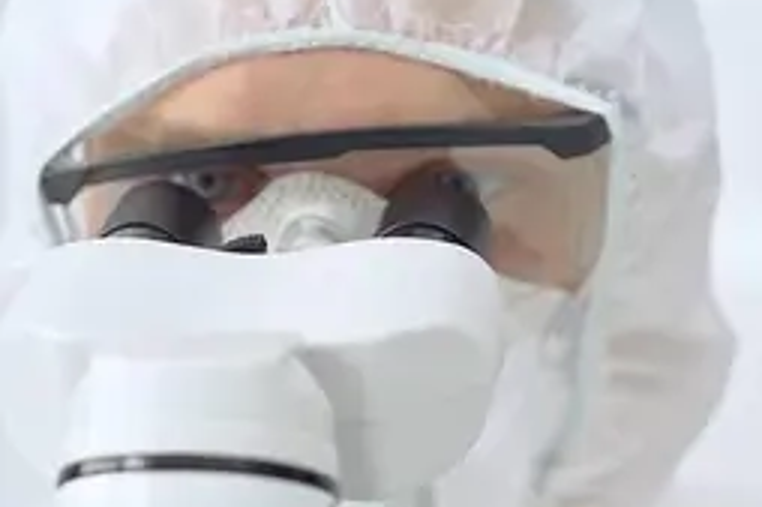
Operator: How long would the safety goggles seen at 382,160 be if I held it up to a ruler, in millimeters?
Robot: It comes to about 159 millimeters.
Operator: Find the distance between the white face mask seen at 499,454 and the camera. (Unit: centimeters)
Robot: Somewhere near 92.3 centimeters.
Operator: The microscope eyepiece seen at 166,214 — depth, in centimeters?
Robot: Somewhere near 75.8 centimeters.
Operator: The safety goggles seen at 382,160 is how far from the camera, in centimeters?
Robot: Its depth is about 81.1 centimeters.
